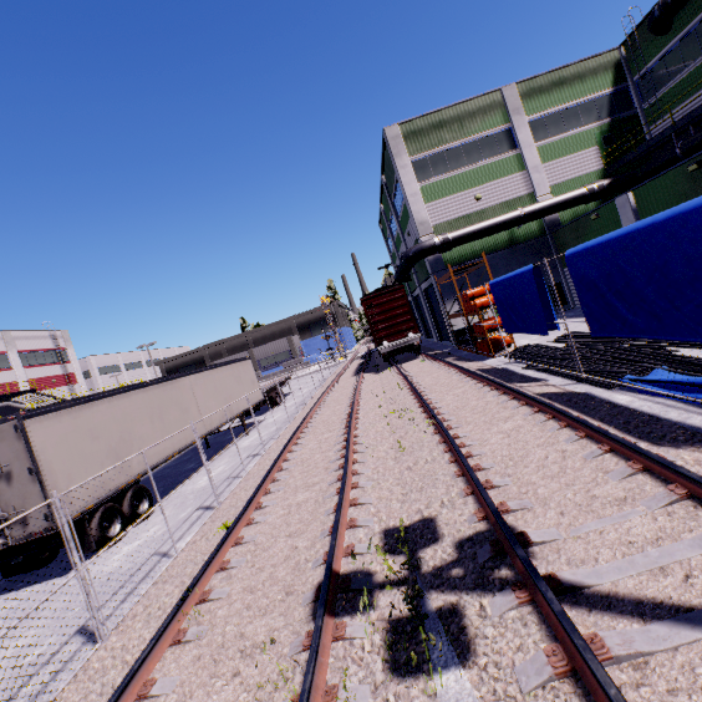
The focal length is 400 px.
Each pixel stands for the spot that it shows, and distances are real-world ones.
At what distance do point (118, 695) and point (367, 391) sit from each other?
1543 centimetres

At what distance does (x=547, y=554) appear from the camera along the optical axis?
4220 mm

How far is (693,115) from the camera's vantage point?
17.7 m

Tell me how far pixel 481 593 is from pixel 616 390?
21.0 feet

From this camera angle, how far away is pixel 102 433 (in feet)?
38.5

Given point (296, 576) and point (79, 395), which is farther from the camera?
point (79, 395)

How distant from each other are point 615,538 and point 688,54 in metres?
28.9

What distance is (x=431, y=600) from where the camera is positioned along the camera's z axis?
14.2 feet

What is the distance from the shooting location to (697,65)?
19.9 meters

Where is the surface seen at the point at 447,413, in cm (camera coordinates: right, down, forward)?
(257, 163, 1052)

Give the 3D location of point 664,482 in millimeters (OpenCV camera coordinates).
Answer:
(3715, 1544, 4641)

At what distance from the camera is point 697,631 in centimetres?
292

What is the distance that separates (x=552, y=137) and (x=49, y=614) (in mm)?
31608

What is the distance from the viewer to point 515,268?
25.5 m

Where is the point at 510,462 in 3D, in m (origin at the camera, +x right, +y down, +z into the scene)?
(2.63, 1.80, 6.50)

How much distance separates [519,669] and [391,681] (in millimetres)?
1073

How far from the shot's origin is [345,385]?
24.7m

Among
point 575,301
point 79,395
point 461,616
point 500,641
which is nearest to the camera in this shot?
point 500,641

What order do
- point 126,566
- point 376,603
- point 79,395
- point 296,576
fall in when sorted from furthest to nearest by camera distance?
point 79,395 → point 126,566 → point 296,576 → point 376,603

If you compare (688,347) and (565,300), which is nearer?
(688,347)

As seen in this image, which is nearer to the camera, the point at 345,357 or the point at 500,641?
the point at 500,641

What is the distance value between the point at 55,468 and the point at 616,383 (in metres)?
13.1

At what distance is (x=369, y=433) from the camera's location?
11404mm
